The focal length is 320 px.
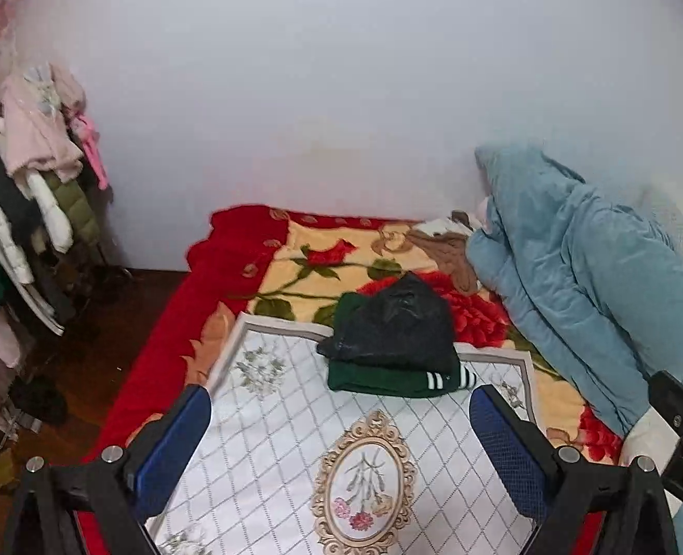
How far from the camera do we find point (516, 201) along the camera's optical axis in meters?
0.896

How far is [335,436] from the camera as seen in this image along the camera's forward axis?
63.9cm

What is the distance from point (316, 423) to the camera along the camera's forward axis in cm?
66.1

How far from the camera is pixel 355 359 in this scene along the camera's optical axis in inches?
27.94

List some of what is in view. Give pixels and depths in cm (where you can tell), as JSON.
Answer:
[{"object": "bunched blue quilt", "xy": [580, 274], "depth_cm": 73.8}, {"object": "clothes rack", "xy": [8, 211]}, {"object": "folded black leather jacket", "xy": [394, 326], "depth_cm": 74.5}, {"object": "white floral mat", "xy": [293, 460], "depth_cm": 58.9}, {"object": "red rose blanket", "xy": [314, 253], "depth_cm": 113.5}]

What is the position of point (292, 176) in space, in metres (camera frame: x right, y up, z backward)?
(-0.198, 0.415, -1.244)

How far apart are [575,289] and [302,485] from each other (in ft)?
2.918

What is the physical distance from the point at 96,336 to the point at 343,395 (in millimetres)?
1518

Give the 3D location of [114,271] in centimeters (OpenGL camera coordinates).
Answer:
(-148.2, 6.1, -168.5)

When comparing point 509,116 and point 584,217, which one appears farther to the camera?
point 509,116

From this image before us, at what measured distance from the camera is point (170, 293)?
5.291ft

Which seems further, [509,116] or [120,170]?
[120,170]

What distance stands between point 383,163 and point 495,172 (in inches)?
16.72

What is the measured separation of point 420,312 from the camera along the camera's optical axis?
2.502ft

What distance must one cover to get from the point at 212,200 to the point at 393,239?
83.8 centimetres

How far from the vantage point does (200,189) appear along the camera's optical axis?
4.331ft

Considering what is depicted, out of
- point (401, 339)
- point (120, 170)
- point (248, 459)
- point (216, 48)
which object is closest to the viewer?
point (248, 459)

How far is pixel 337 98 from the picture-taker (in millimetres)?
1017
